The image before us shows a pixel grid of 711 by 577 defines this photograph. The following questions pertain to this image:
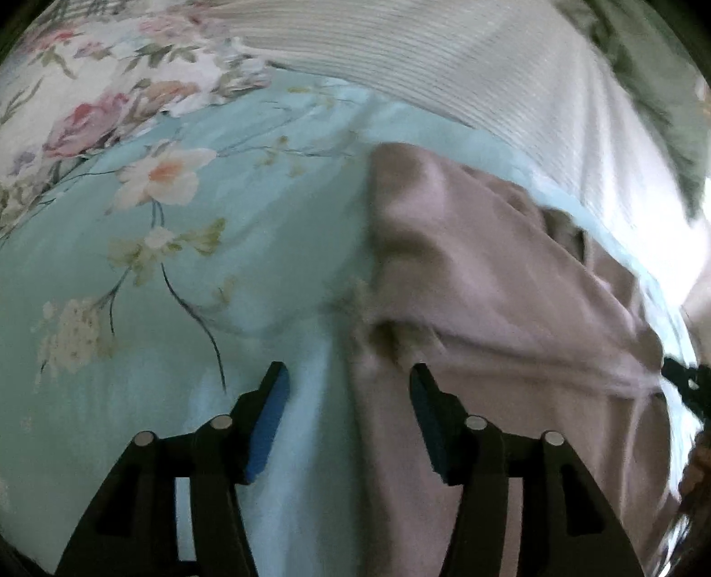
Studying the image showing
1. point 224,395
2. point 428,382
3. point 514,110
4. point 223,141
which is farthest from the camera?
point 514,110

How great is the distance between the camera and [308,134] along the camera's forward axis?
252mm

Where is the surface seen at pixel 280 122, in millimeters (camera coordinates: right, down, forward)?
(-79, -178, 254)

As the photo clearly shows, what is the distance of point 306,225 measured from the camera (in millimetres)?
193

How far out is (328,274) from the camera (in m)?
0.17

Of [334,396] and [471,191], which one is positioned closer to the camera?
[334,396]

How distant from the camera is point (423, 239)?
0.17 m

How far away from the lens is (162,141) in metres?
0.21

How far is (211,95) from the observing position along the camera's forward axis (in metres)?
0.26

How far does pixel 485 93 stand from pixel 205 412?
0.47 m

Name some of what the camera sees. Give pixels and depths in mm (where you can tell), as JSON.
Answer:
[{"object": "light blue floral sheet", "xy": [182, 273], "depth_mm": 150}, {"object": "white ribbed blanket", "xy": [468, 69], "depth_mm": 276}, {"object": "rose-print pillow", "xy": [91, 105]}, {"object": "small dusty-pink garment", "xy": [482, 273], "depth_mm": 167}]

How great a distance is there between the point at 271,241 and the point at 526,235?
0.21 meters

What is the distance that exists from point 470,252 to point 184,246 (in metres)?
0.19

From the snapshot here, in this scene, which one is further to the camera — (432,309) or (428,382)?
(432,309)

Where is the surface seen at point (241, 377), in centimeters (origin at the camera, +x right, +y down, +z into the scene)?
(-5.8, 4.5, 12.8)

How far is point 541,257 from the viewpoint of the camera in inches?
8.17

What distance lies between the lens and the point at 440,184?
0.22 meters

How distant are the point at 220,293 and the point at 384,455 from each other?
126mm
